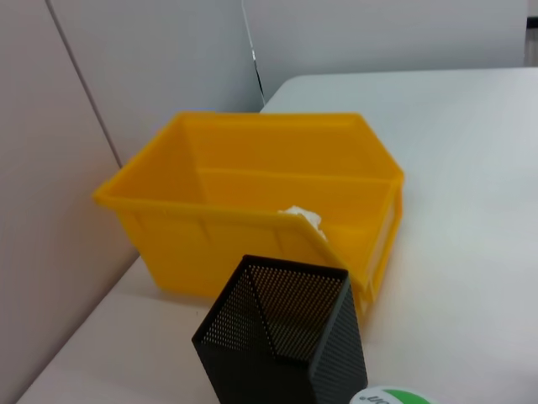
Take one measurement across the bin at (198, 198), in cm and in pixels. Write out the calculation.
Actual size ≈ 25.2 cm
Edges: (105, 183), (399, 220)
Apparent size = √((399 − 105)² + (220 − 183)²) = 296 px
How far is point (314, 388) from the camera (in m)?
0.264
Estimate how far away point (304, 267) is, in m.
0.314
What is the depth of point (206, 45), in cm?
68.7
